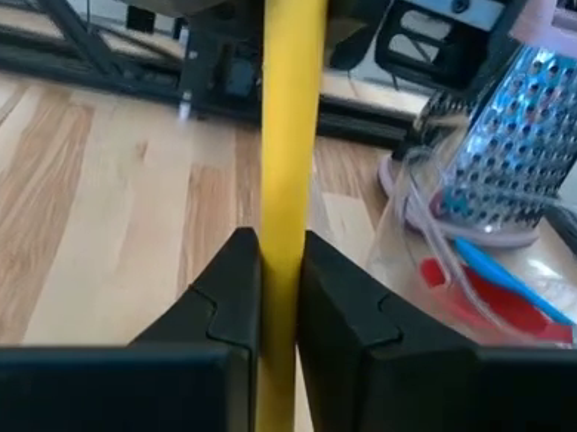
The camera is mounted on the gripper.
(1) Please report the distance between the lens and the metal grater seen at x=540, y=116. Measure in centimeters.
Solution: approx. 38.7 cm
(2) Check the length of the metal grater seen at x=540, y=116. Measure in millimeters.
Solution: approx. 160 mm
